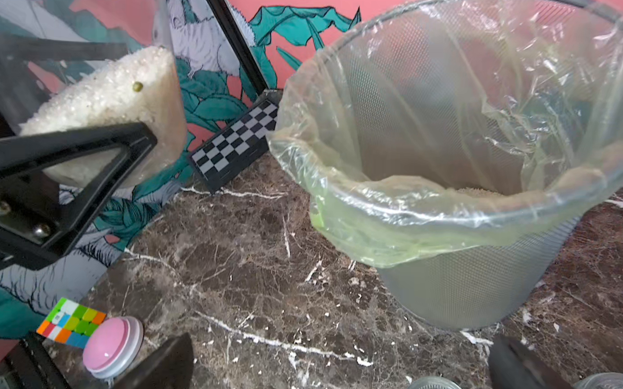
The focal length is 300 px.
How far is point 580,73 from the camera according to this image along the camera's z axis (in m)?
0.237

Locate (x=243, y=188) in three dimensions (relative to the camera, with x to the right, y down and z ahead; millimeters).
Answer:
(-141, -12, 664)

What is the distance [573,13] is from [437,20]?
119mm

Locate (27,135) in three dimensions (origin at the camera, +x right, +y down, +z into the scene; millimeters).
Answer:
(-123, -24, 142)

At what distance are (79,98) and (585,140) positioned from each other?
1.162ft

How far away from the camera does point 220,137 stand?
74.0 cm

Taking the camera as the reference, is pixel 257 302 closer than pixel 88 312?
Yes

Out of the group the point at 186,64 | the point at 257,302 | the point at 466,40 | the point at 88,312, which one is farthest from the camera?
the point at 186,64

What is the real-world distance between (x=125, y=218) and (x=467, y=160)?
71.1cm

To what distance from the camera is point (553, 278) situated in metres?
0.365

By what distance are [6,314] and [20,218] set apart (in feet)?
2.066

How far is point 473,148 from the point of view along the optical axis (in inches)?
15.68

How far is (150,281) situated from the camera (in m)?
0.607

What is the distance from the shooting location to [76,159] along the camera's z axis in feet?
0.525

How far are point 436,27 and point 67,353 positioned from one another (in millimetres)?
749

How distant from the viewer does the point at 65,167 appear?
164 millimetres

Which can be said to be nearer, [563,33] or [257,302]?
[563,33]

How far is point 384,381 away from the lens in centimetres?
37.6

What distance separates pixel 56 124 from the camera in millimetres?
156

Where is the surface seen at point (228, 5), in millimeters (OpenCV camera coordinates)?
(-203, -437, 747)

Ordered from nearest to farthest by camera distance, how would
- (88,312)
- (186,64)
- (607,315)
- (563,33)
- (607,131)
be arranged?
(607,131)
(563,33)
(607,315)
(88,312)
(186,64)

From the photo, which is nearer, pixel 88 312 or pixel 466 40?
pixel 466 40

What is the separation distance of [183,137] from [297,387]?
13.77 inches
